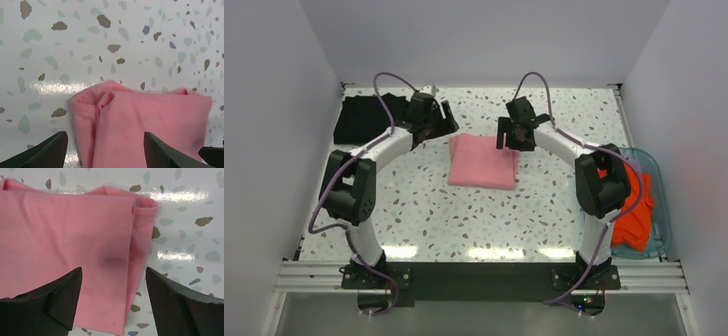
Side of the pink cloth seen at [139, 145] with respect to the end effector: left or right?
The pink cloth seen at [139, 145]? right.
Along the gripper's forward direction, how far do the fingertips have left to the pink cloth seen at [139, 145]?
4.4 centimetres or so.
